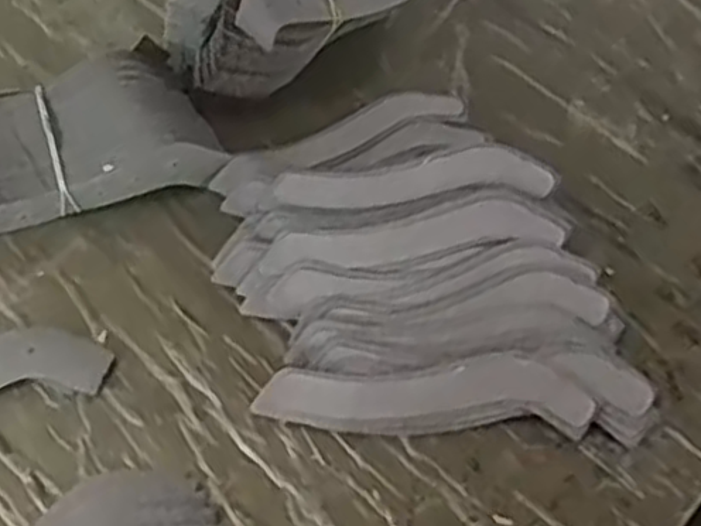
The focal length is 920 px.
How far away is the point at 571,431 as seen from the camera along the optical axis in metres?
0.457

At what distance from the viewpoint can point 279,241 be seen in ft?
1.569

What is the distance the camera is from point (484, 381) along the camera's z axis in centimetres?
45.5

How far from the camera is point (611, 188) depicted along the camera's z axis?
1.856ft

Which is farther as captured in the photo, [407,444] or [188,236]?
[188,236]

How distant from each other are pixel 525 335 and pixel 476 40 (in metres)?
0.237

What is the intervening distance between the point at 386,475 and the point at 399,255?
116 mm

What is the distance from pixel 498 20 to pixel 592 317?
0.246 metres

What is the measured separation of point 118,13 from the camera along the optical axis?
0.592 metres

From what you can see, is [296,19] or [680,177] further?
[680,177]

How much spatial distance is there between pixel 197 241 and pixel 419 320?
127mm

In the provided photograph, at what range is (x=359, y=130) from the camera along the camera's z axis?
55.4 centimetres

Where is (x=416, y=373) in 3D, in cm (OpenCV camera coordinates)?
(3.1, 5.3, 45.2)

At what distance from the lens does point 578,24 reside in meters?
0.641

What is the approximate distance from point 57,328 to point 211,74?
0.554 feet

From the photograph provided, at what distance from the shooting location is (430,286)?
19.14 inches

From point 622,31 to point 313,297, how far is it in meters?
0.321

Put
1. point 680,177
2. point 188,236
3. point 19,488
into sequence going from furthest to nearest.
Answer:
point 680,177
point 188,236
point 19,488

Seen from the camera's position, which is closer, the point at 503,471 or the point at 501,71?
the point at 503,471

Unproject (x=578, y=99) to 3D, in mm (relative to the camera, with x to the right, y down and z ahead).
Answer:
(144, -105, 604)

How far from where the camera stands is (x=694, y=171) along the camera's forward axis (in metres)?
0.586

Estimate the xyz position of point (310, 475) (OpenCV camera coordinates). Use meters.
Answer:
(-0.019, 0.099, 0.433)

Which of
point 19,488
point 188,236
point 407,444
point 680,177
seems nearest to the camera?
point 19,488
